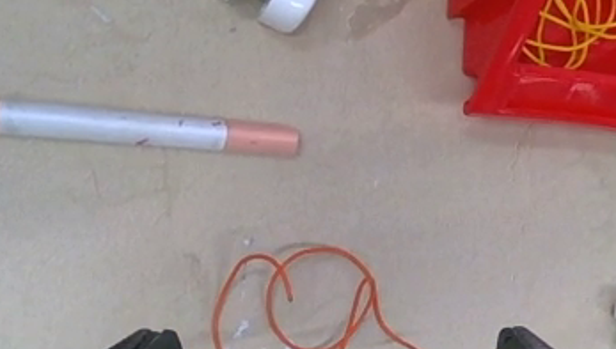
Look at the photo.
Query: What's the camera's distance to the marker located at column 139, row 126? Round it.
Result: In camera coordinates, the marker located at column 139, row 126 has a depth of 0.31 metres.
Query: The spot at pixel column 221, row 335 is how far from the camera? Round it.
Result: The distance from the camera to the spot at pixel column 221, row 335 is 0.32 metres.
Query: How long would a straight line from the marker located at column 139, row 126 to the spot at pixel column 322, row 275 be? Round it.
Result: The distance separating the marker located at column 139, row 126 and the spot at pixel column 322, row 275 is roughly 0.10 metres.
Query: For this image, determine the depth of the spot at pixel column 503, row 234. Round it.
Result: The spot at pixel column 503, row 234 is at a depth of 0.36 metres.
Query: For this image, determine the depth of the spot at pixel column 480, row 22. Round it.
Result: From the viewpoint of this photo, the spot at pixel column 480, row 22 is 0.34 metres away.
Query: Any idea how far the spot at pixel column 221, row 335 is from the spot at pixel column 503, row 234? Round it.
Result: In the real scene, the spot at pixel column 221, row 335 and the spot at pixel column 503, row 234 are separated by 0.14 metres, point to point.
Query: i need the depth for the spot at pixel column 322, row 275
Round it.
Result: The estimated depth of the spot at pixel column 322, row 275 from the camera is 0.33 metres.
